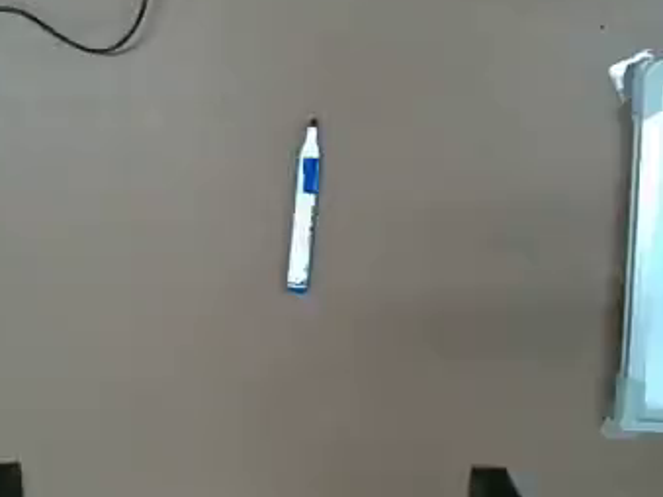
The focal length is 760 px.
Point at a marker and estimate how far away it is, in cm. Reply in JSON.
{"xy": [311, 153], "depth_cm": 59.9}
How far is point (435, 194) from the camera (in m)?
0.606
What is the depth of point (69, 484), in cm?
63.5
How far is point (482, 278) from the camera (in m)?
0.613
